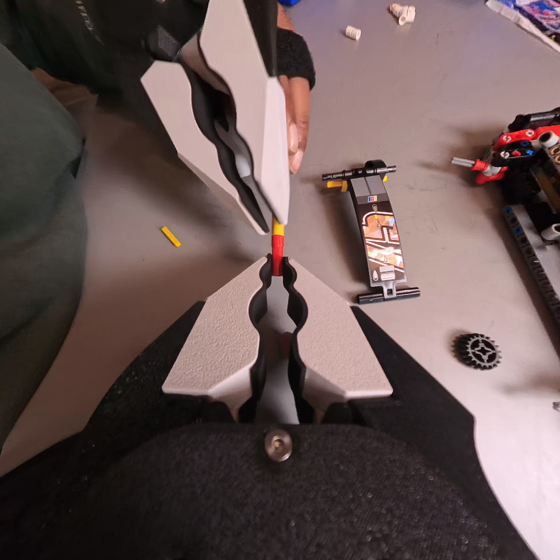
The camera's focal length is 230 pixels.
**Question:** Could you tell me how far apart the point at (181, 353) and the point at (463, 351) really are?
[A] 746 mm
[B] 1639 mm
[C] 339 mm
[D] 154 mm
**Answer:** [D] 154 mm

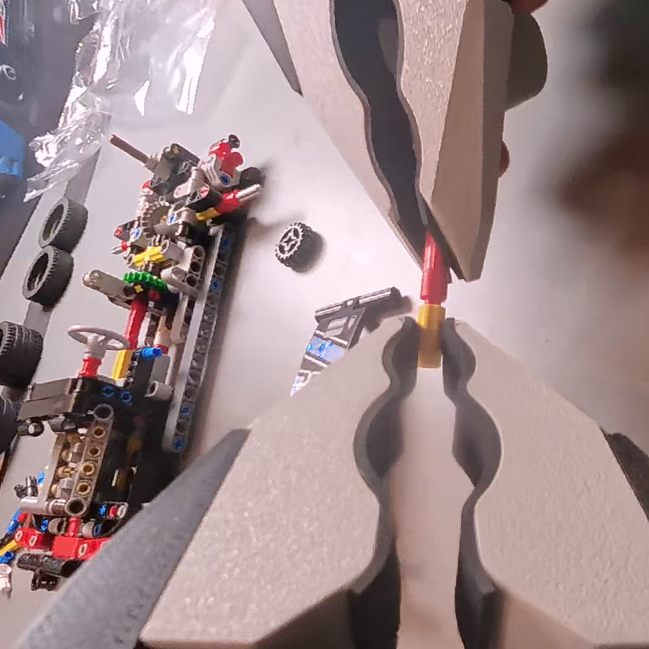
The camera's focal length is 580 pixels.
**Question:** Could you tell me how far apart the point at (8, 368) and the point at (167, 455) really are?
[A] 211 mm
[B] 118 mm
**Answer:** [A] 211 mm

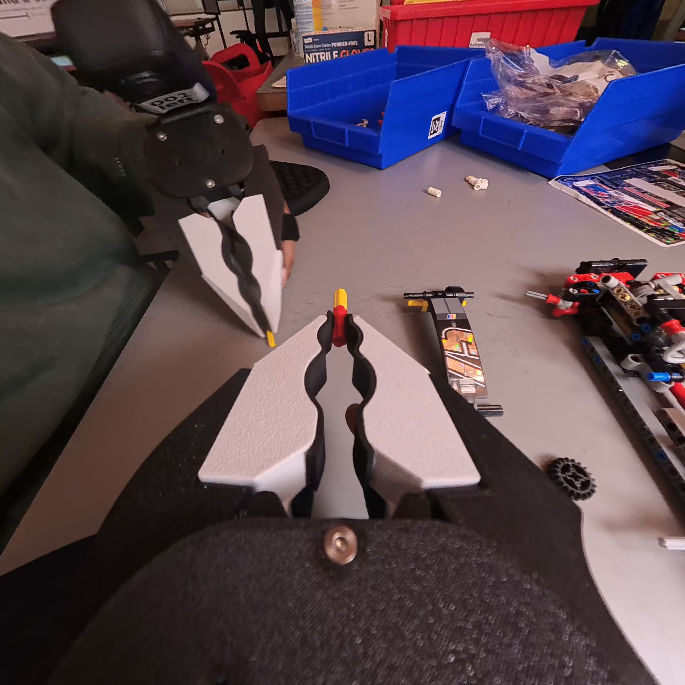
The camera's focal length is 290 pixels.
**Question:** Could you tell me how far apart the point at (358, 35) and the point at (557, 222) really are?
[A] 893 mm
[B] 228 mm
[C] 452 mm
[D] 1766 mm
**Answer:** [A] 893 mm

